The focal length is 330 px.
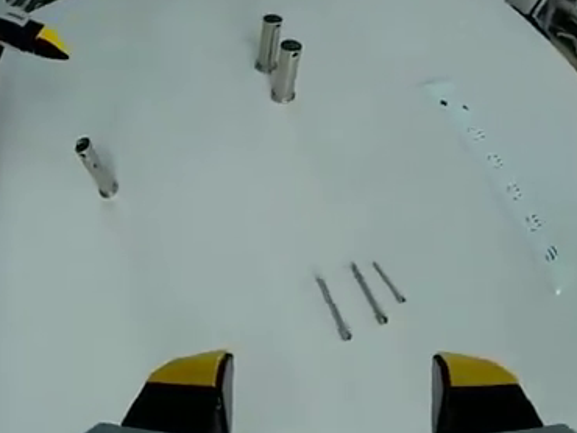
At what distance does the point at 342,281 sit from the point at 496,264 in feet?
0.510

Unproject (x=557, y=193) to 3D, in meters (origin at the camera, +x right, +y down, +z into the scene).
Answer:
(0.341, -0.028, 0.320)

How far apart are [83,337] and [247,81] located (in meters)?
0.285

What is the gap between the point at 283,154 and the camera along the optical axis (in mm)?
290

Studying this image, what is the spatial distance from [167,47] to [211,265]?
10.90 inches

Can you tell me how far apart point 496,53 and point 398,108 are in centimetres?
32.2

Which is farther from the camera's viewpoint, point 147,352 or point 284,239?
point 284,239

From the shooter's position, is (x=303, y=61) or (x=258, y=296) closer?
(x=258, y=296)

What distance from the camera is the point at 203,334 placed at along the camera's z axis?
0.216 metres

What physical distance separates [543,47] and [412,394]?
818mm

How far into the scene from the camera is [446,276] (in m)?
0.255

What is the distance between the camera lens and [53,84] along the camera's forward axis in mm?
305

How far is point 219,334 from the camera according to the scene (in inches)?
8.56

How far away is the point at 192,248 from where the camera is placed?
24.3 cm

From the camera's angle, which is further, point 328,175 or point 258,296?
point 328,175

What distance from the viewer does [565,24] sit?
2312 mm

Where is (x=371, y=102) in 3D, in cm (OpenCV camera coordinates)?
(8.9, -12.5, 33.6)

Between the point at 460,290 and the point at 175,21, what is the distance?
0.463 metres

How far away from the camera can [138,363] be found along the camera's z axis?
0.656 ft

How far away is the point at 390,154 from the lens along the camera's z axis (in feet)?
1.002

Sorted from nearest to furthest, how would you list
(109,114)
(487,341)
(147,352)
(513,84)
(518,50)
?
1. (147,352)
2. (487,341)
3. (109,114)
4. (513,84)
5. (518,50)

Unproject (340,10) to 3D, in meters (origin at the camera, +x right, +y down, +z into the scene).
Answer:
(0.073, -0.313, 0.427)

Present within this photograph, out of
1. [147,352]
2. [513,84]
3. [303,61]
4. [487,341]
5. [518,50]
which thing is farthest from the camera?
[518,50]
